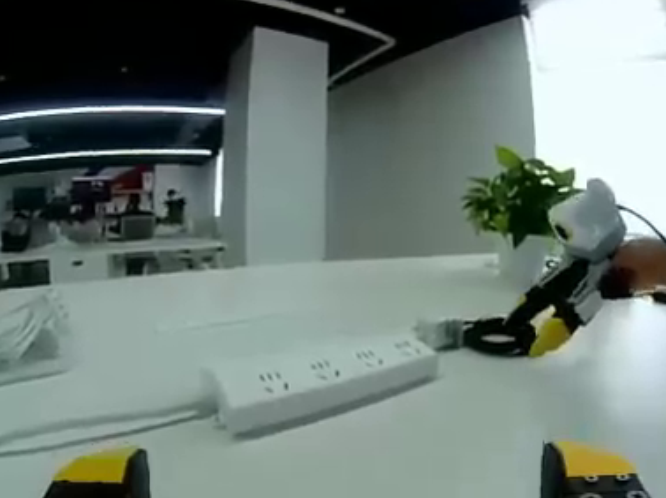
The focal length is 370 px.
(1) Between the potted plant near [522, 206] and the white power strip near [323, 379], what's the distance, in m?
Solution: The distance is about 0.80 m.
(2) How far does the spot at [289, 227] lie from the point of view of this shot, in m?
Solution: 3.05 m from the camera.
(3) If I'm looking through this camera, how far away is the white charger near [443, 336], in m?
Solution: Depth: 0.41 m.
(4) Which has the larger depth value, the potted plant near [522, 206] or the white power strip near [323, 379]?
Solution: I think the potted plant.
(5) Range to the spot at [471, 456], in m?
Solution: Its depth is about 0.20 m.
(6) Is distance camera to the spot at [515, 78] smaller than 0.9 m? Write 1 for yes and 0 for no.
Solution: 0
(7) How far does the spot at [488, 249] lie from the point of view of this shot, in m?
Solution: It's 2.54 m away.
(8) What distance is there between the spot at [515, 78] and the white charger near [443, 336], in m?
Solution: It comes to 2.60 m.
